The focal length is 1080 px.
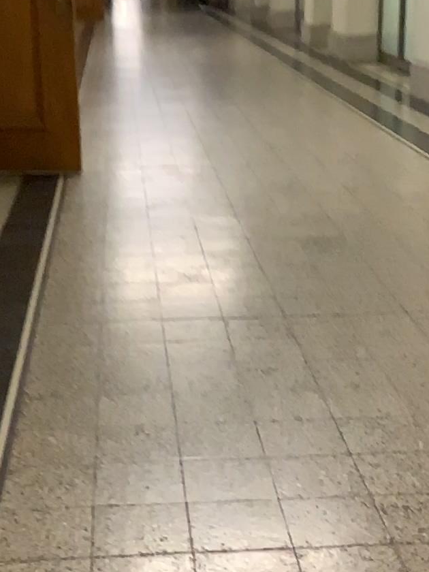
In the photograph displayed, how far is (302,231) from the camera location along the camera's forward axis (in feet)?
14.2

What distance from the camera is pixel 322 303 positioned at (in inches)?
139

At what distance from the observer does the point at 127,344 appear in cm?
321

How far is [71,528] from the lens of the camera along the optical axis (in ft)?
7.29

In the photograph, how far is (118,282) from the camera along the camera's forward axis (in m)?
3.75

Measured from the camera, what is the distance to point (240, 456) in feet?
8.29

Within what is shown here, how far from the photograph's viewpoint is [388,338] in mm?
3219

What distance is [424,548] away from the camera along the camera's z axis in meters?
2.14

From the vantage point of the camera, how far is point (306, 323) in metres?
3.35
